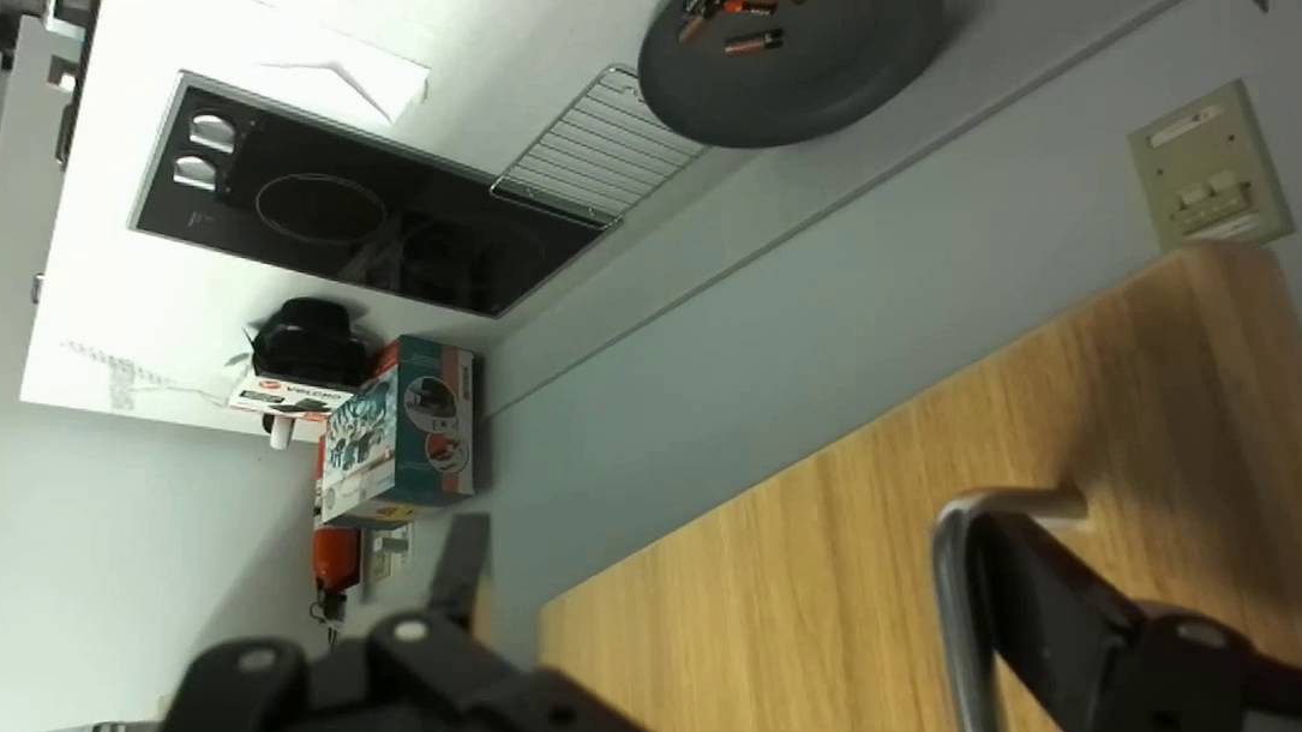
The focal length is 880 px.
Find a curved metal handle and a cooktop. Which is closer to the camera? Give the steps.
Curved metal handle: pixel (964, 601), depth: about 15.6 cm
Cooktop: pixel (319, 203), depth: about 100.7 cm
Comparison: 15.6 < 100.7
Answer: curved metal handle
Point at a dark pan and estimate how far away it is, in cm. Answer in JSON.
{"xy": [789, 72], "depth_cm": 79.7}
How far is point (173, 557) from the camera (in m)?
1.650
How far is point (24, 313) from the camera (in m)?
1.693
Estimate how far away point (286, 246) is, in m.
1.098
